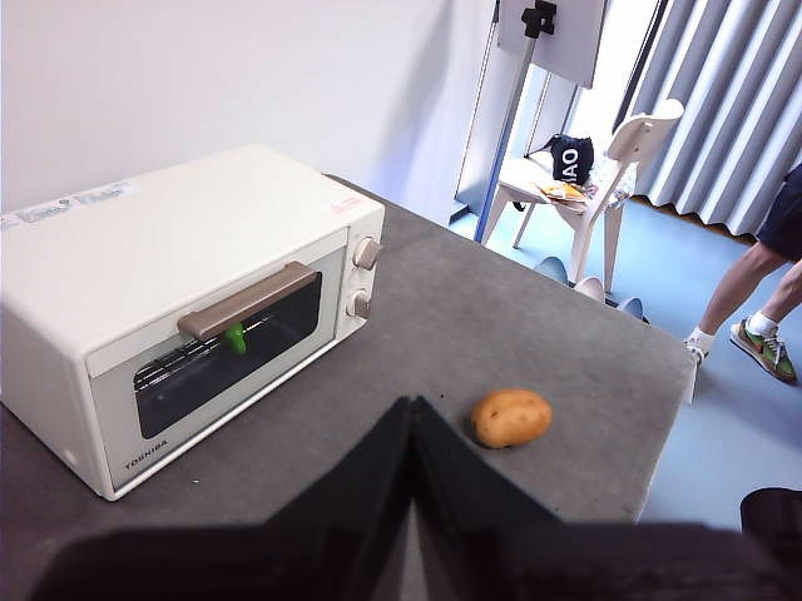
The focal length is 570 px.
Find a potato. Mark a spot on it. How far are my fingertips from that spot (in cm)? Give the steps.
Where the fingertips would meet: pixel (415, 437), depth ≈ 12.3 cm
Potato: pixel (510, 416), depth ≈ 62.3 cm
Forward = object depth - fingertip depth = 62.3 - 12.3 = 50.0 cm
Right of the fingertips ≈ 10.9 cm
Down from the fingertips ≈ 9.7 cm
Straight-line distance = √(forward² + right² + down²) = √(50.0² + 10.9² + 9.7²) = 52.1 cm
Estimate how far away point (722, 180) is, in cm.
301.4
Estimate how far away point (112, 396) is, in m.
0.438
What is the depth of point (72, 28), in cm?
65.7
